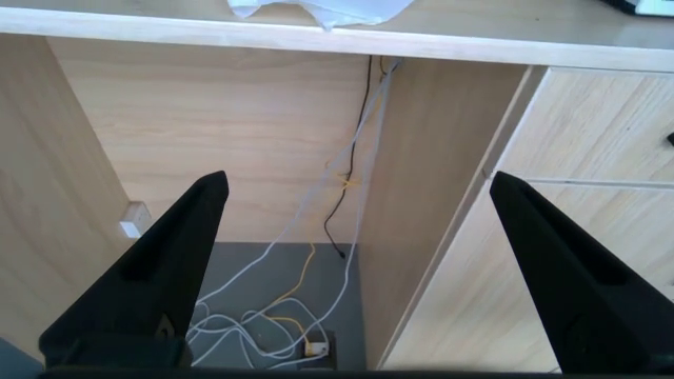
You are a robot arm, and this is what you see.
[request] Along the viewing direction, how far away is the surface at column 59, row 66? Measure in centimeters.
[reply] 73 cm
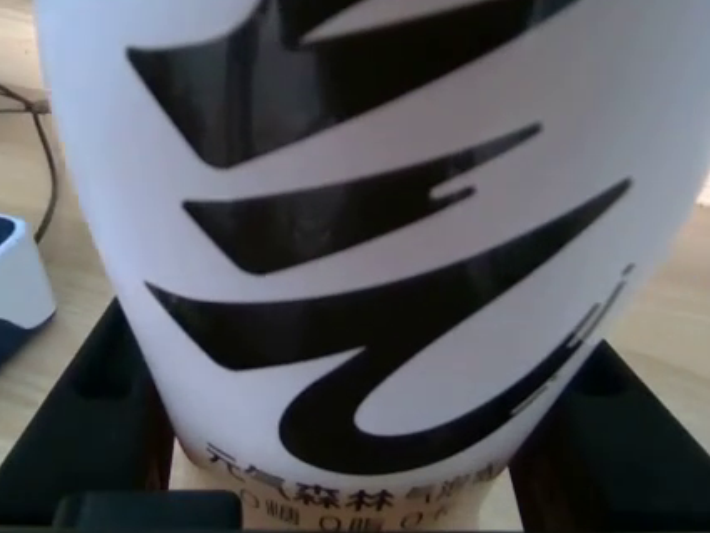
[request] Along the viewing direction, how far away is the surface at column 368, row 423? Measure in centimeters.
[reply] 7 cm
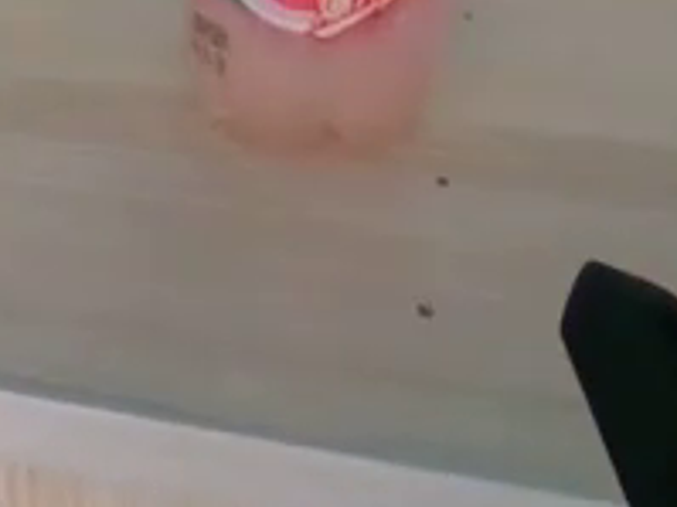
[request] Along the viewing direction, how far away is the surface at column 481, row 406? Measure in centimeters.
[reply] 25 cm
